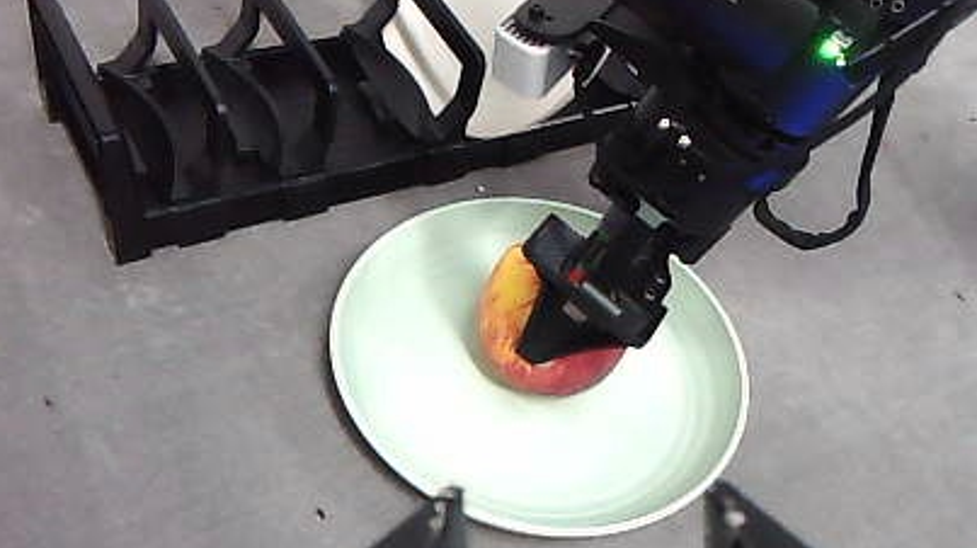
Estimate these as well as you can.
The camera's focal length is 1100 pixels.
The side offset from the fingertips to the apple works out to 0.033 m left.
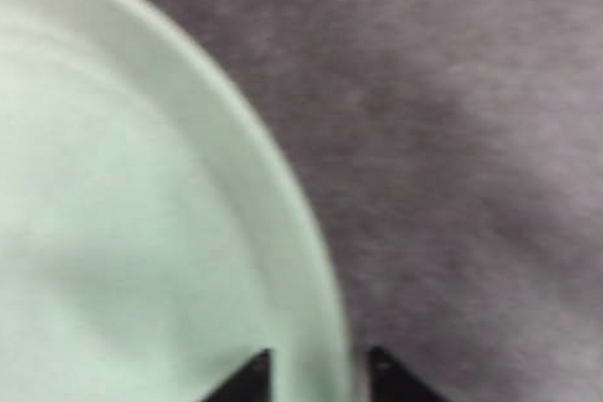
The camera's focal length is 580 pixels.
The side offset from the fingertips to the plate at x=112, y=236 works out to 0.055 m left.
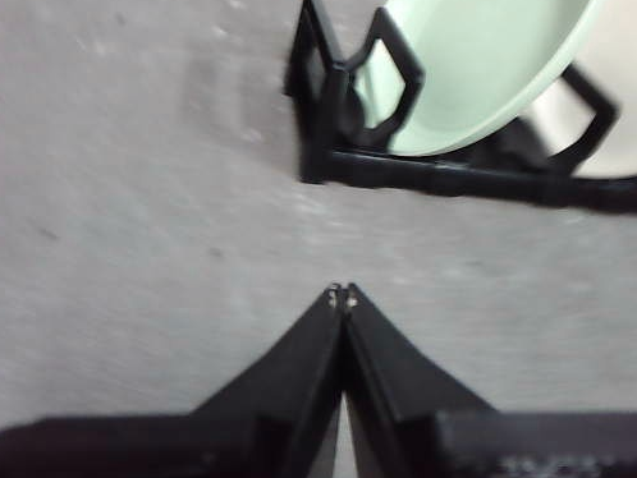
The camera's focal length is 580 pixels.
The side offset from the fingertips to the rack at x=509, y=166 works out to 0.119 m right.
